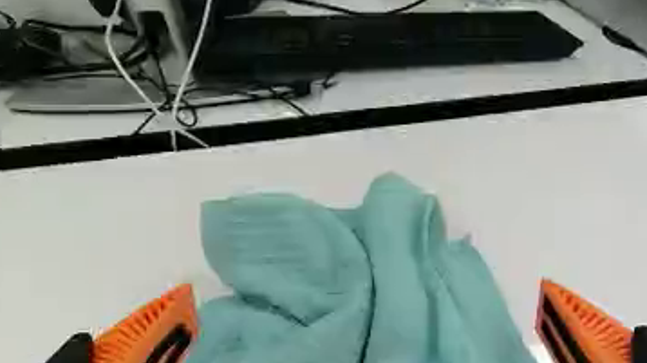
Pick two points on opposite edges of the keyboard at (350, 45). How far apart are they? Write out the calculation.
Actual span ≈ 42.5 cm
Edge pixels: (201, 49), (578, 40)
Apparent span = √((578 − 201)² + (49 − 40)²) = 377 px
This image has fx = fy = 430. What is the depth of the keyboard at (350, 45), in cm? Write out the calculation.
Depth = focal length × actual span / apparent span = 430 × 42.5 / 377 = 48.5 cm
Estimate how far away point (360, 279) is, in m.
0.263
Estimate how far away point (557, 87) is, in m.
0.474
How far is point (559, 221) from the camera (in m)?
0.340
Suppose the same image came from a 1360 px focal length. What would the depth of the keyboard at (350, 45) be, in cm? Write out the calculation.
Depth = focal length × actual span / apparent span = 1360 × 42.5 / 377 = 153.3 cm
